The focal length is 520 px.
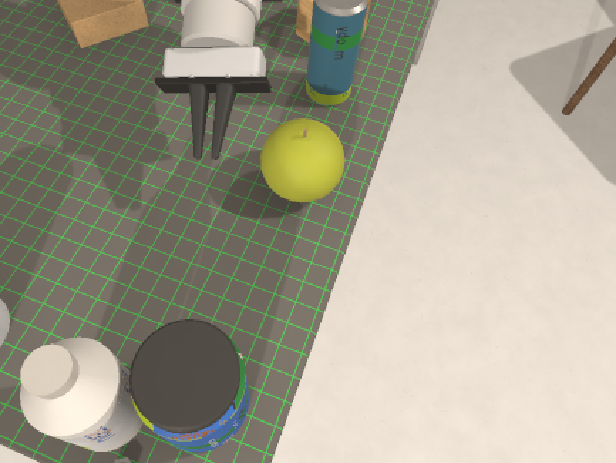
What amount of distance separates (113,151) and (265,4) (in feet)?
0.95

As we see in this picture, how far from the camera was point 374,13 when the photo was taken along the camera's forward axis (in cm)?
68.1

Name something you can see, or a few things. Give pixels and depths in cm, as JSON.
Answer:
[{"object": "can", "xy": [335, 40], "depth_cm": 51.3}, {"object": "jar", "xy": [189, 385], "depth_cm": 34.6}]

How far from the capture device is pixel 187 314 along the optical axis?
0.48 meters

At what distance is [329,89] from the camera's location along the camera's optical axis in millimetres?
573

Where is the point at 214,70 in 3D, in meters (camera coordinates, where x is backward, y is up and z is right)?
(-0.455, 0.143, -0.084)

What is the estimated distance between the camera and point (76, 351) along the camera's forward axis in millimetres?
338

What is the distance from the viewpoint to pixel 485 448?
1205 mm

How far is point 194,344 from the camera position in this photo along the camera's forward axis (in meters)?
0.36

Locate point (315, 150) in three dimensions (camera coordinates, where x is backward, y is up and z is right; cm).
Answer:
(-47.9, 7.5, 0.6)

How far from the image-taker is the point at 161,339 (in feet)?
1.18

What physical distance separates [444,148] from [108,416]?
4.602ft

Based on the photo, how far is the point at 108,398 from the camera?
0.34 meters
